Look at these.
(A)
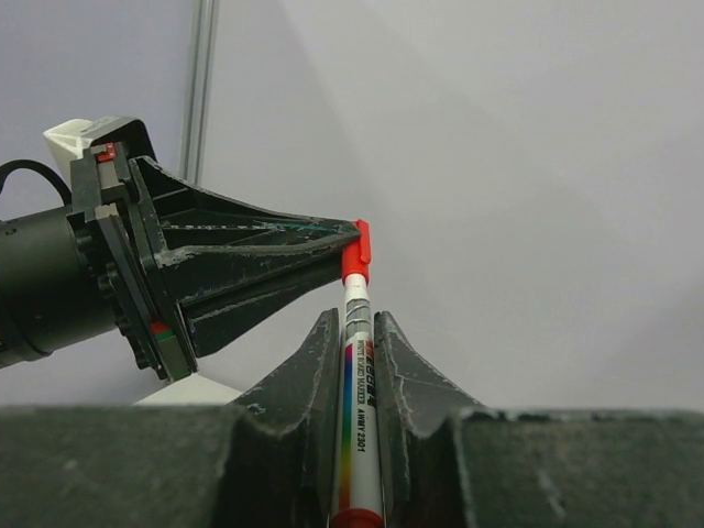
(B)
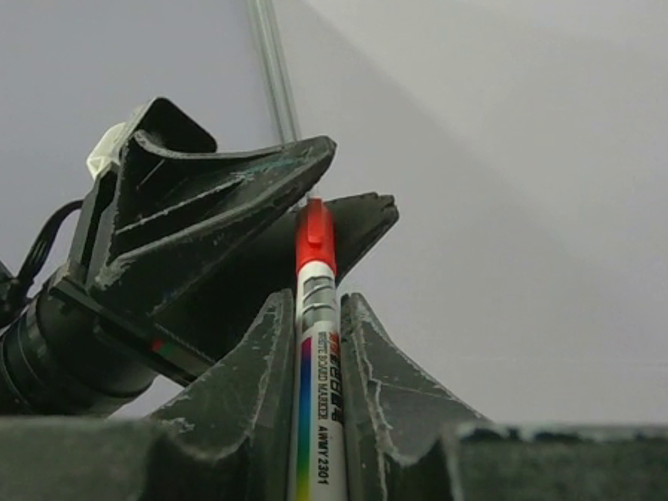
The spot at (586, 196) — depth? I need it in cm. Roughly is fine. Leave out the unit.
76

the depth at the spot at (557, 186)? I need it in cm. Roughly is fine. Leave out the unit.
78

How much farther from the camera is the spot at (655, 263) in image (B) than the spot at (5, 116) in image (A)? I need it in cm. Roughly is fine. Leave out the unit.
12

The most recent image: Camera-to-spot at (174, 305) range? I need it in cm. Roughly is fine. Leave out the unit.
21

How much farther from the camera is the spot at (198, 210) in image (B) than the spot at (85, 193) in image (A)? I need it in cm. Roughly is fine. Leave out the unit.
3

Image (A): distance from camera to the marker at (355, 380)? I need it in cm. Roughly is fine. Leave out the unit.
12

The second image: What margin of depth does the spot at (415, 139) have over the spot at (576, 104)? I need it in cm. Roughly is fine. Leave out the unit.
15

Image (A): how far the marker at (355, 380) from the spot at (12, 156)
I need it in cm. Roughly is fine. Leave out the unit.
69

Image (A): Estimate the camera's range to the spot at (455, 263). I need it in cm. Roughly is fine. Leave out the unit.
77

